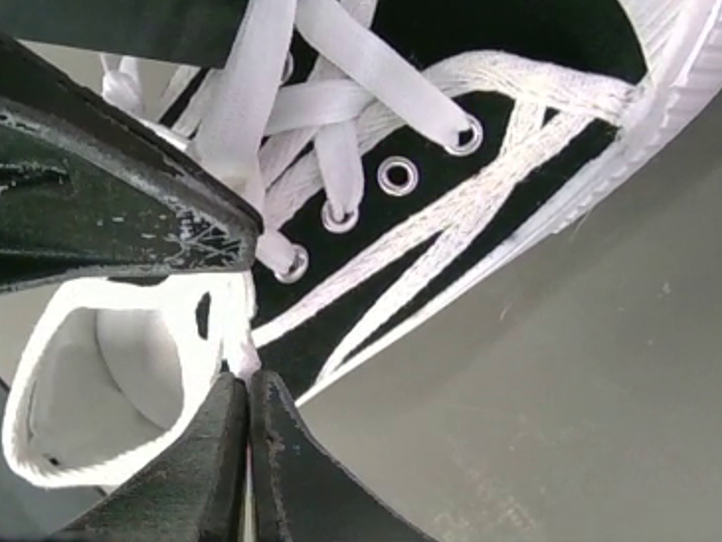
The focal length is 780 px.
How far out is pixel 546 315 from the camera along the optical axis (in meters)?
0.216

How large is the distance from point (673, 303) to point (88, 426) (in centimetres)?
17.0

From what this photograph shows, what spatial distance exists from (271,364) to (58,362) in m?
0.077

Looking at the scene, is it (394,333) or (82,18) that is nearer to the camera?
(82,18)

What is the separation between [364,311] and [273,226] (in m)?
0.031

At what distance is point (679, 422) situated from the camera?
0.211m

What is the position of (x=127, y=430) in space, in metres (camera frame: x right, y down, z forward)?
(-0.076, 0.052, 0.245)

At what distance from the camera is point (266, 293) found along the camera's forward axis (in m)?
0.167

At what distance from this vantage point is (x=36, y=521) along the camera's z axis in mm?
410

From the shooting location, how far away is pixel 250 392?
13.2cm

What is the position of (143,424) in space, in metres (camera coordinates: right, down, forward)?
(-0.073, 0.051, 0.252)

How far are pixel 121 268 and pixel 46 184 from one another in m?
0.023

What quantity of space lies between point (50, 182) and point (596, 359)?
15.5cm

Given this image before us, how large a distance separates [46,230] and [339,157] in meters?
0.064

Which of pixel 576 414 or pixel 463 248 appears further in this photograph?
pixel 576 414

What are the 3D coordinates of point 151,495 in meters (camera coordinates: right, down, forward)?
(-0.024, 0.025, 0.085)

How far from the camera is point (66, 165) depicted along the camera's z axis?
107 millimetres

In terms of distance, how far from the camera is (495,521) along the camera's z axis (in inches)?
10.01

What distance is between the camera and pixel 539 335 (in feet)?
0.720

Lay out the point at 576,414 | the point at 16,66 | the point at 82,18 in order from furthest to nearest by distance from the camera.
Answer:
the point at 576,414 > the point at 82,18 > the point at 16,66

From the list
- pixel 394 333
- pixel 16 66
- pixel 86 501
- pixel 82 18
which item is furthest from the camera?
pixel 86 501

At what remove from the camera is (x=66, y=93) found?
104mm

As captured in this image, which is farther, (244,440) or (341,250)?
(341,250)
